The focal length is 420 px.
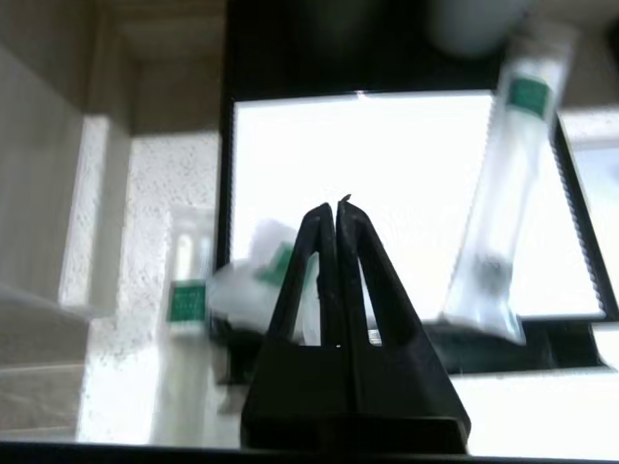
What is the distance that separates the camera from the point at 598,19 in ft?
1.256

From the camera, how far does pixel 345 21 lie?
0.957 ft

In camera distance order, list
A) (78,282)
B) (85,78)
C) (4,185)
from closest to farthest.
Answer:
(4,185) → (78,282) → (85,78)

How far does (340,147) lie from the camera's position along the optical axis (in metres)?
0.281

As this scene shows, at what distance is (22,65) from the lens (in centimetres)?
23.1

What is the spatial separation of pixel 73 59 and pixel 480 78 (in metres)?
0.286

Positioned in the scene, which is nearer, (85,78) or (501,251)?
(501,251)

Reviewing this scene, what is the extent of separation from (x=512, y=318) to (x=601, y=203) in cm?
29.1

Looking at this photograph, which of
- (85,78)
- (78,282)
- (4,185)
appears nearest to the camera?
(4,185)

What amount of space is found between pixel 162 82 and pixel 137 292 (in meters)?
0.184

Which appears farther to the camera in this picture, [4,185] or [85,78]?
[85,78]

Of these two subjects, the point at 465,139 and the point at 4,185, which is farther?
the point at 465,139

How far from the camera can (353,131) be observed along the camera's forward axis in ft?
0.940

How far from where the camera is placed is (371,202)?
26.4cm

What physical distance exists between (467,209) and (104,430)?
0.269m

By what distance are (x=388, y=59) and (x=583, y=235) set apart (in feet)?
0.589

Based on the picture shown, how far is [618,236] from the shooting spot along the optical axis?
0.461 metres

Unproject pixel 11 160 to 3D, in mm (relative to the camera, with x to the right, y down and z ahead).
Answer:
(-156, -37, 214)

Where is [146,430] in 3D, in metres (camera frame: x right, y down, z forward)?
(-0.104, 0.127, 0.262)

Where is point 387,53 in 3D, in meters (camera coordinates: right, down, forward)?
(0.059, -0.135, 0.318)

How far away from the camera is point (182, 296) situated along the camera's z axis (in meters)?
0.284

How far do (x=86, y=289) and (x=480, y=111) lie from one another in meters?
0.282

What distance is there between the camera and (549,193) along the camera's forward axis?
26.5 cm
